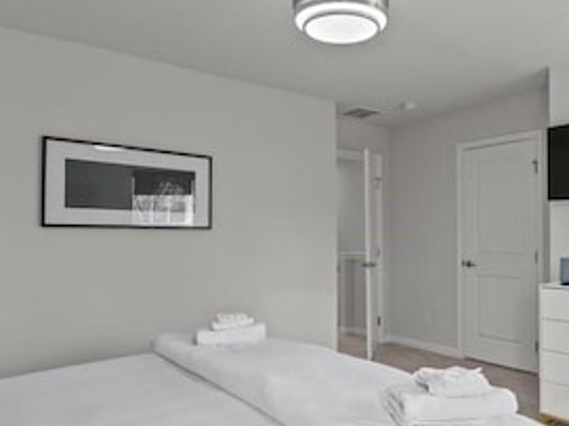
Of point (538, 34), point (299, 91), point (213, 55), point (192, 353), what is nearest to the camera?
point (192, 353)

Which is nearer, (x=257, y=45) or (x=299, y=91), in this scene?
(x=257, y=45)

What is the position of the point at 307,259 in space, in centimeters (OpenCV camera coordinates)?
(23, 39, 443)

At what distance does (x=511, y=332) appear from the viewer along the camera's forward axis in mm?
4433

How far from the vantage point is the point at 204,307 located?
391 centimetres

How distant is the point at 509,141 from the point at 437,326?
6.44 feet

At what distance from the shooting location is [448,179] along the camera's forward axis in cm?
505

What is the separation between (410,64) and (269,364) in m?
2.42

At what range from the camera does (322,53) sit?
11.4 feet

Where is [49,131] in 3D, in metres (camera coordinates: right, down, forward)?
(-1.36, -0.48, 3.40)

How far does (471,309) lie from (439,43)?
8.73 ft

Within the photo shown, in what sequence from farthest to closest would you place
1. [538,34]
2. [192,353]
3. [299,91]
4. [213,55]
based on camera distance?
[299,91], [213,55], [538,34], [192,353]

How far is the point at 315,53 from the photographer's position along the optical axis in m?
3.49

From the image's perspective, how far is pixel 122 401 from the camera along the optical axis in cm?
202

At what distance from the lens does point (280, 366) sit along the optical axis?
79.9 inches

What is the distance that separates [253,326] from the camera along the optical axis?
2659mm

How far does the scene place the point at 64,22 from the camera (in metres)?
3.18

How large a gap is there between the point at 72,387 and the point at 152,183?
174 centimetres

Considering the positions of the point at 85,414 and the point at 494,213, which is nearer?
the point at 85,414

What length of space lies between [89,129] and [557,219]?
3.19m

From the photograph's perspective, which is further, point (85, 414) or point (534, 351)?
point (534, 351)

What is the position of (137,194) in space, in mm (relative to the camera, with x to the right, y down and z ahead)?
(-926, -119, 3670)

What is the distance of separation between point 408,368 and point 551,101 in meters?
2.59
